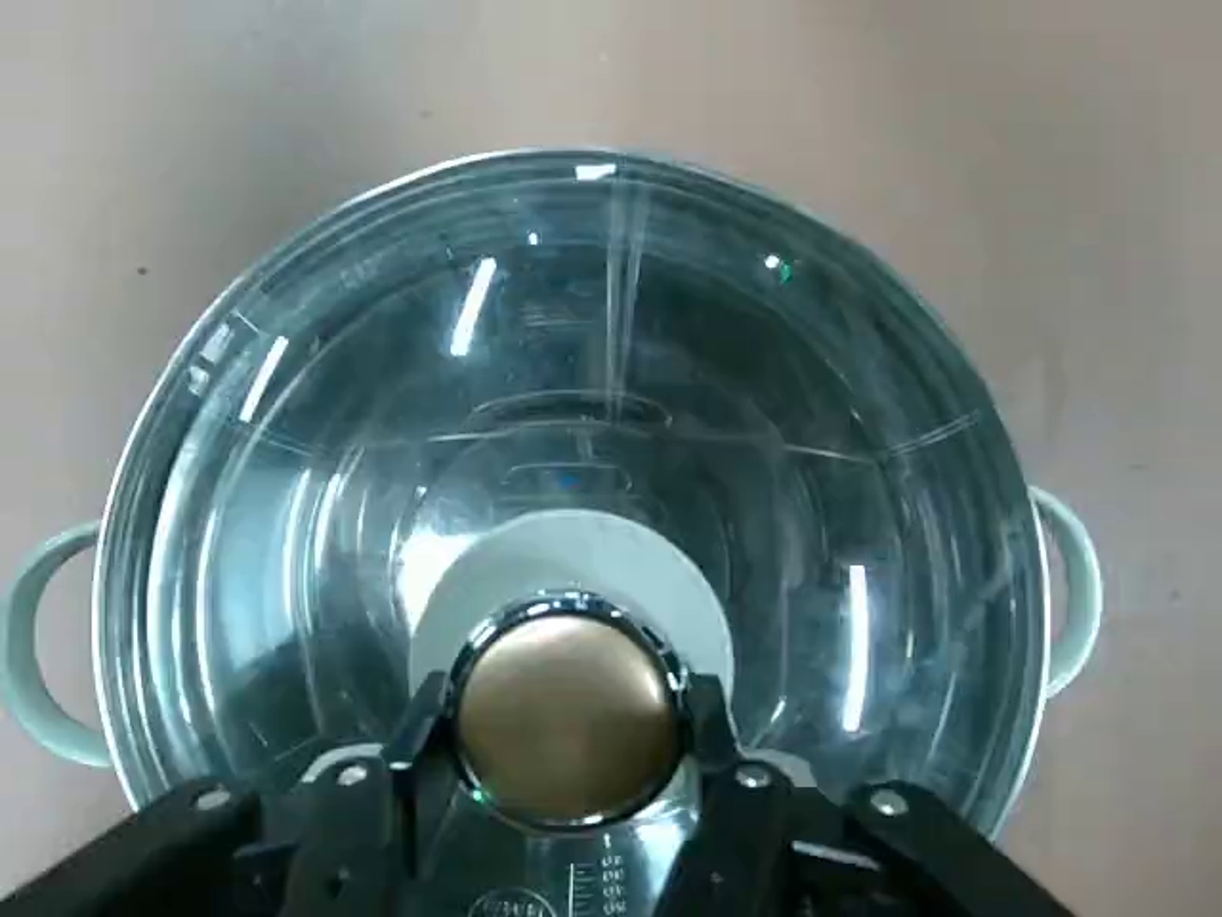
The real-world width of the brass knob is close to four centimetres.
